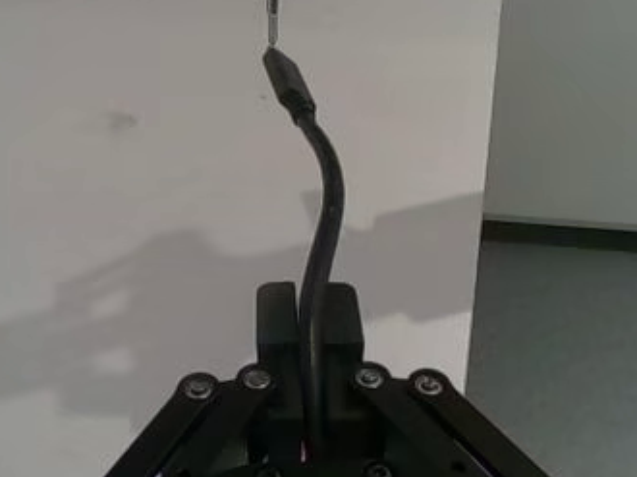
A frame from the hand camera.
> Which is farther from the spot the photo was taken from, the spot at pixel (12, 466) or the spot at pixel (531, 10)?
The spot at pixel (531, 10)
> From this vantage point, how far off is the spot at pixel (338, 112)?
About 45.4 centimeters
> Determine whether the spot at pixel (464, 267) or the spot at pixel (570, 49) is closer to the camera.
The spot at pixel (464, 267)
> Tell me which of the spot at pixel (284, 379) and the spot at pixel (138, 308) is more distant from the lens.
The spot at pixel (138, 308)
> What is the distance between the spot at pixel (570, 49) and the spot at pixel (531, 10), measured point to point?
About 7.8 centimeters
> Not the pixel distance, the real one: how far is the spot at pixel (464, 267) from the spot at pixel (338, 112)?
About 13.5 centimeters
